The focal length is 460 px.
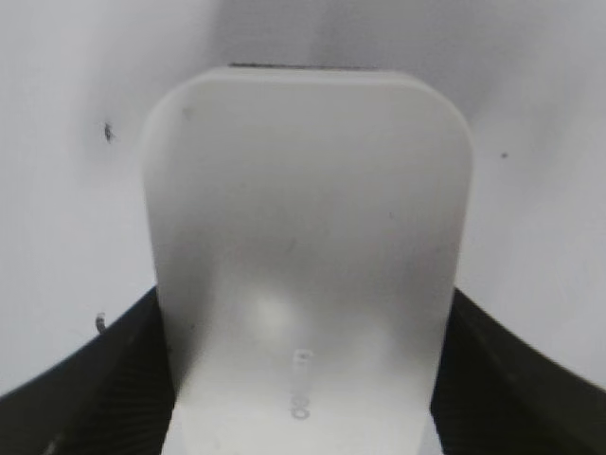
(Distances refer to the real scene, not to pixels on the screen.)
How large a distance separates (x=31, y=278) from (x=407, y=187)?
164 mm

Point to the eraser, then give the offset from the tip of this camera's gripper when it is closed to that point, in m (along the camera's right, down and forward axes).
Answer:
[304, 219], offset (0.001, -0.024, -0.033)

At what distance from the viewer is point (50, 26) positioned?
157 millimetres

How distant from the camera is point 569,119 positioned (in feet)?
0.593

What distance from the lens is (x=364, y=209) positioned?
0.087m

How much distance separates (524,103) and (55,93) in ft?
0.560

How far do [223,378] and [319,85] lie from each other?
0.219ft

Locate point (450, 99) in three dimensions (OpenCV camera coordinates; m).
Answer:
(0.054, -0.042, 0.175)

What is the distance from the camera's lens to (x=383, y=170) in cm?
8.3

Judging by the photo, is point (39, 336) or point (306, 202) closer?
point (306, 202)

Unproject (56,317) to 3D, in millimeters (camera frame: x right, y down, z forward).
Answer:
(-102, 44, 192)

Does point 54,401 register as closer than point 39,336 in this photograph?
Yes

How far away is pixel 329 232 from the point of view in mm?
89

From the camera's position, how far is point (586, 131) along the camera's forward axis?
7.19 inches

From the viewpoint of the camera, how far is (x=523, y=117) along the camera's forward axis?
17.9 centimetres

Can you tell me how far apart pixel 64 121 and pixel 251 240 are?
11.4 cm

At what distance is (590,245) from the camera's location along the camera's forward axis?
199 millimetres

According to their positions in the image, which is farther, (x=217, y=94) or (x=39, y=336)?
(x=39, y=336)
